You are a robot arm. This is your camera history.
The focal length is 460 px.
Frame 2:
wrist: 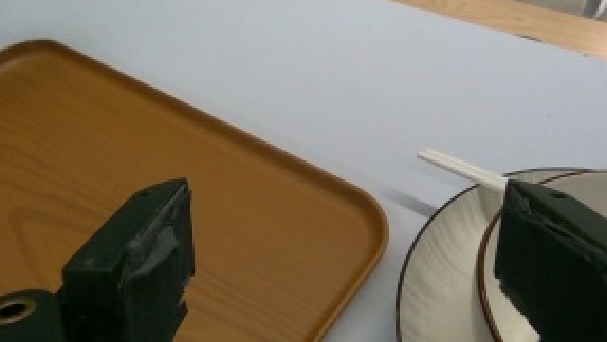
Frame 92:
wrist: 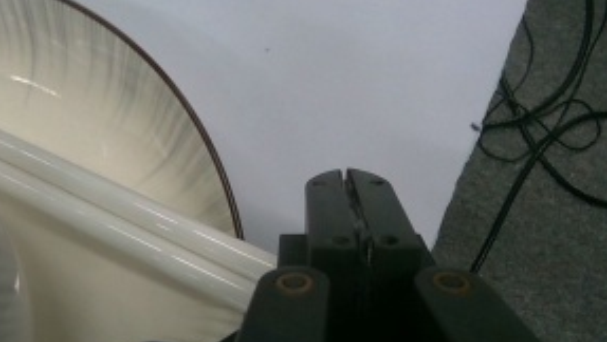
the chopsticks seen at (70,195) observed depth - 0.123 metres
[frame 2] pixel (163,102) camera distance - 0.342 metres
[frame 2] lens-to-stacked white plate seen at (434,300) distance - 0.203 metres
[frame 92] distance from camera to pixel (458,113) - 0.158 metres
